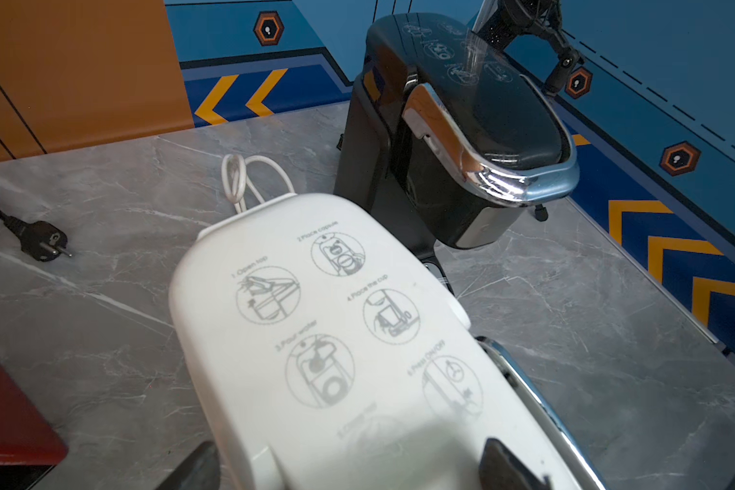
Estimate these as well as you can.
Distance from the jaw tips to the white machine at 357,398 along the approach axis? Tell me briefly. Answer: Close to 1.2 centimetres.
Looking through the gripper camera, what's the vertical distance between the gripper's aim line and the white machine at 357,398? Answer in a sentence. Answer: I'd say 0.9 centimetres up.
